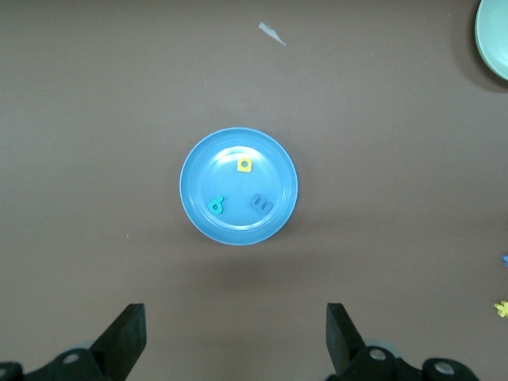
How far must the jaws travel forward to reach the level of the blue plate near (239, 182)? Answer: 37.3 cm from the fingertips.
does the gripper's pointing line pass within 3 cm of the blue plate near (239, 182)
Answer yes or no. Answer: No
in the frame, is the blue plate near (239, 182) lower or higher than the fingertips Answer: The blue plate near (239, 182) is higher in the frame.
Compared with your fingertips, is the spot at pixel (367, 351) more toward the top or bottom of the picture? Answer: The spot at pixel (367, 351) is closer to the bottom edge than the fingertips.
